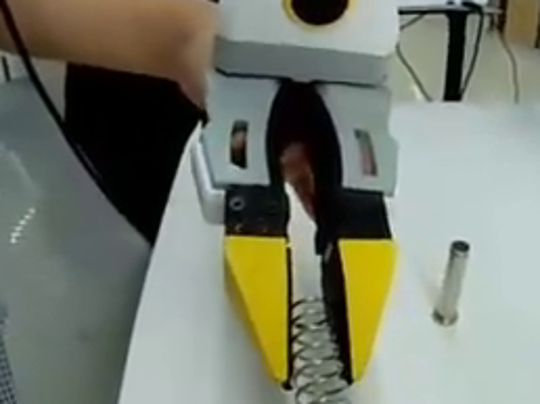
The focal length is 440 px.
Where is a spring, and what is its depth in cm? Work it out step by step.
Position in the image: (321, 384)
Edges: (291, 382), (343, 377)
Size in pixels = √((343 - 291)² + (382 - 377)²) = 52 px
Actual size ≈ 1.6 cm
Depth = focal length × actual size / size in pixels = 440 × 1.6 / 52 = 13.5 cm
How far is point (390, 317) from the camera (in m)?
0.277
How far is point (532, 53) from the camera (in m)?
4.155
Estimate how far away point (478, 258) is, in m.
0.322
